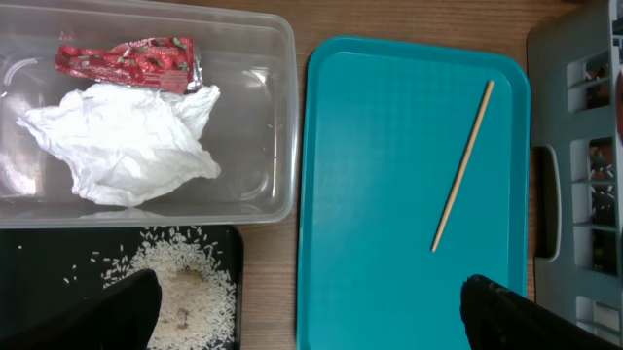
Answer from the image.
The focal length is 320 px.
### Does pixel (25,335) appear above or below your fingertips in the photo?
Below

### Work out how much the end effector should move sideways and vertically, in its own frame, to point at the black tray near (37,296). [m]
Left 0.292 m and down 0.189 m

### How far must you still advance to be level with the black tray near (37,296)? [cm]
Approximately 17.1 cm

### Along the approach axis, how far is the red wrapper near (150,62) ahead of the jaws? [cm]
Approximately 26.7 cm

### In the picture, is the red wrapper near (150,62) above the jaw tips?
Yes

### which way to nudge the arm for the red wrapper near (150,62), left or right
Left

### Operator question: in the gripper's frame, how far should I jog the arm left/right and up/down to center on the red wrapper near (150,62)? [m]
Left 0.164 m and up 0.035 m

